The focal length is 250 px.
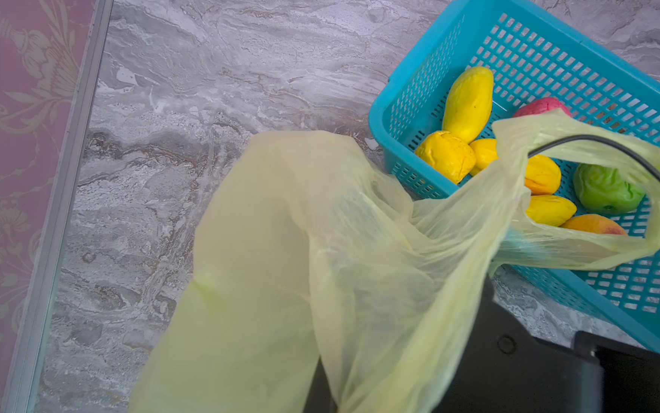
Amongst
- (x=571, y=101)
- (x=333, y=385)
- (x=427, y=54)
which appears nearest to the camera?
(x=333, y=385)

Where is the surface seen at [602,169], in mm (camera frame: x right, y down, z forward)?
(339, -42, 303)

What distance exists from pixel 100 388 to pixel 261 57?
0.424 meters

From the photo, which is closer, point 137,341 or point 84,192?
point 137,341

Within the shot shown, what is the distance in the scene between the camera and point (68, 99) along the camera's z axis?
0.400 metres

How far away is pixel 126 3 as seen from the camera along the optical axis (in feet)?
1.322

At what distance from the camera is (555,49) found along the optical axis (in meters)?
0.303

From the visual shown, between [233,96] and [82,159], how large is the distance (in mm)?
204

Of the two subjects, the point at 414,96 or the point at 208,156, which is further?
the point at 208,156

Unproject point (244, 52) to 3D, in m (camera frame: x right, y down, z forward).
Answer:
(-0.128, -0.217, 0.388)

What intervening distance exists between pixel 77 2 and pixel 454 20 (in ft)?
1.895

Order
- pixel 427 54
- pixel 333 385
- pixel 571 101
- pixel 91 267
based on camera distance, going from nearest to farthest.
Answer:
1. pixel 333 385
2. pixel 427 54
3. pixel 91 267
4. pixel 571 101

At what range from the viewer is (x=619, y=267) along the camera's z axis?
286 mm

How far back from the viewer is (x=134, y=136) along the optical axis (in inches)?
13.60

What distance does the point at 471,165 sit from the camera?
0.293 m

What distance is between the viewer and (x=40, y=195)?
338 mm

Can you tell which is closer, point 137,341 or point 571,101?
point 137,341

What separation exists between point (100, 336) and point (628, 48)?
2.906 ft

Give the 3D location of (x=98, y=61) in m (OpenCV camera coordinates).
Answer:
(-0.330, -0.193, 0.375)

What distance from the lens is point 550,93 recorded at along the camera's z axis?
0.330m

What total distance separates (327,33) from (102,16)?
341 mm

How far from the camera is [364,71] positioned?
1.278 feet

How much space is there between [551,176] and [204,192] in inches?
17.18
